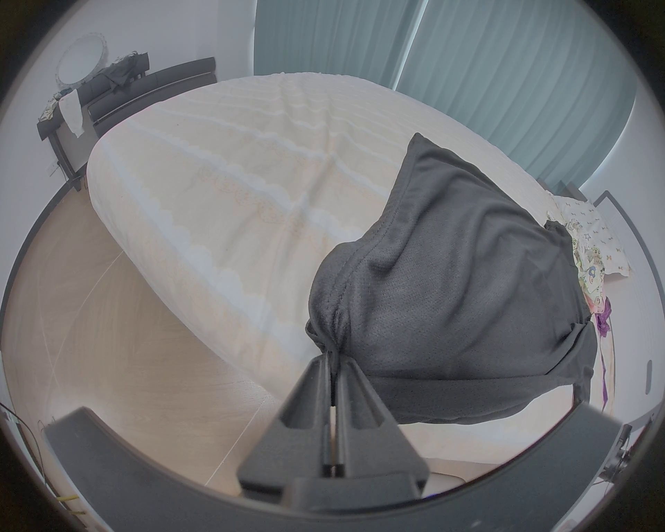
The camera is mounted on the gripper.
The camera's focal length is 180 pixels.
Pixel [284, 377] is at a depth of 9.0 cm.
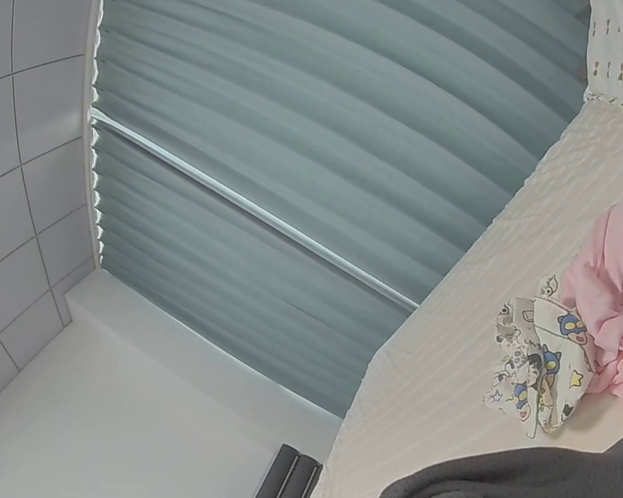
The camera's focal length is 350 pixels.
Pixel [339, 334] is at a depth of 245.4 cm.
